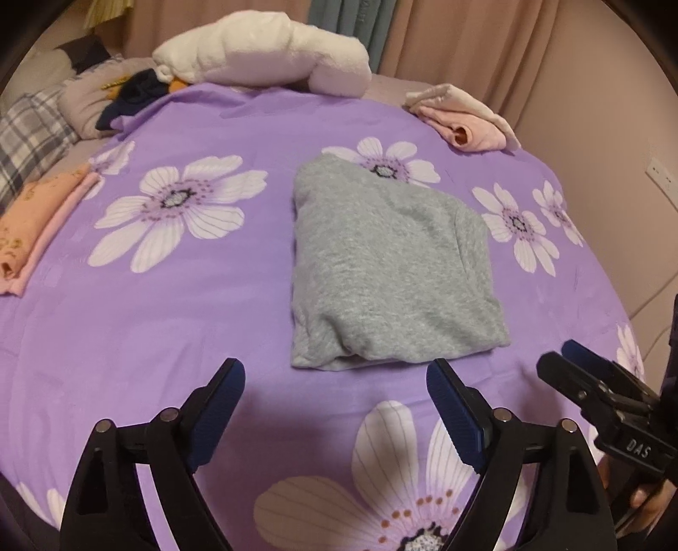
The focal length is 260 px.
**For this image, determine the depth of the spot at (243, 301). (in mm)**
217mm

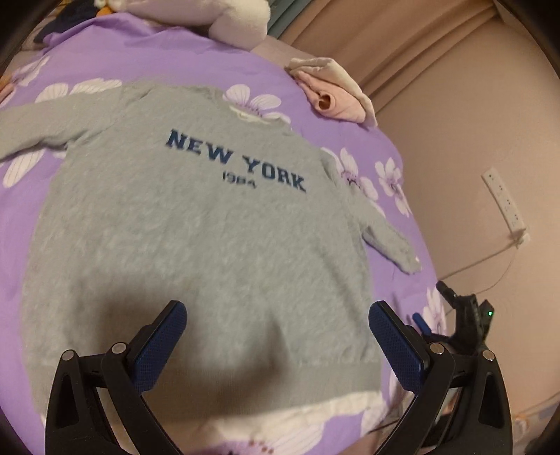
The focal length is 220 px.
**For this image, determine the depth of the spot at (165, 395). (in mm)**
106mm

